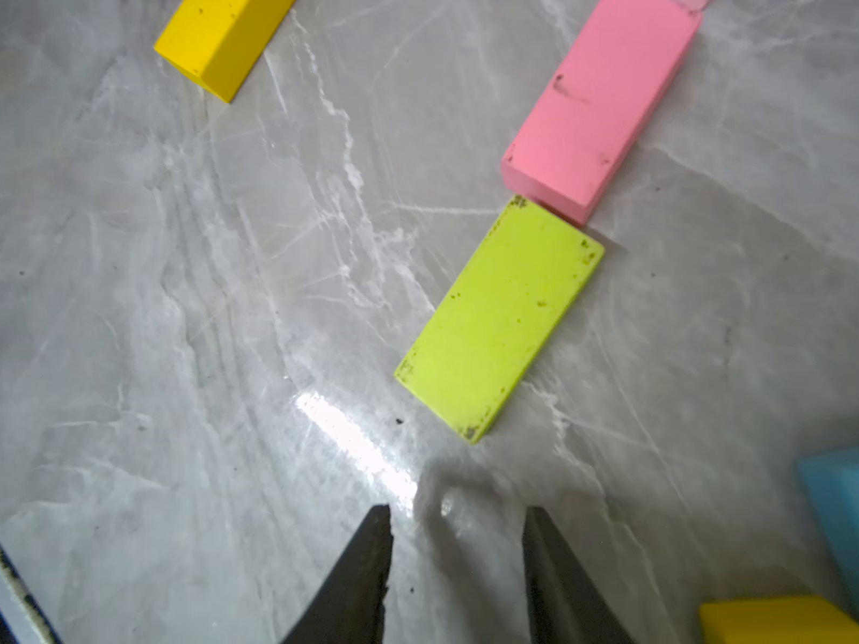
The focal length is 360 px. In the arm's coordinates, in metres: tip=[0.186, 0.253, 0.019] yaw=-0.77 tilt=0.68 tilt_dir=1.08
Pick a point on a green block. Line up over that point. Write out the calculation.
Green block: at (501, 319)
Going straight down, the gripper lands at: (469, 511)
Error right in the image ≈ 0.012 m
Error up in the image ≈ 0.051 m
Image right, in the arm's axes = (cos(yaw), sin(yaw)) = (cos(-0.77), sin(-0.77)) = (0.718, -0.696)
Image up, in the arm's axes = (-sin(yaw), cos(yaw)) = (0.696, 0.718)
Move = error right · image right + error up · image up = 0.012 · (0.718, -0.696) + 0.051 · (0.696, 0.718) = (0.044, 0.028) m
New position = tip + move = (0.186, 0.253) + (0.044, 0.028) = (0.230, 0.281) m
Length of the move = √(0.044² + 0.028²) = 0.052 m
Lined up before moving (within 0.02 m)? 0.052 ≥ 0.02, so no
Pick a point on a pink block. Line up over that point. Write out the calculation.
Pink block: at (602, 107)
Going straight down, the gripper lands at: (469, 511)
Error right in the image ≈ 0.041 m
Error up in the image ≈ 0.105 m
Image right, in the arm's axes = (cos(yaw), sin(yaw)) = (cos(-0.77), sin(-0.77)) = (0.718, -0.696)
Image up, in the arm's axes = (-sin(yaw), cos(yaw)) = (0.696, 0.718)
Move = error right · image right + error up · image up = 0.041 · (0.718, -0.696) + 0.105 · (0.696, 0.718) = (0.103, 0.047) m
New position = tip + move = (0.186, 0.253) + (0.103, 0.047) = (0.289, 0.300) m
Length of the move = √(0.103² + 0.047²) = 0.113 m
Lined up before moving (within 0.02 m)? 0.113 ≥ 0.02, so no
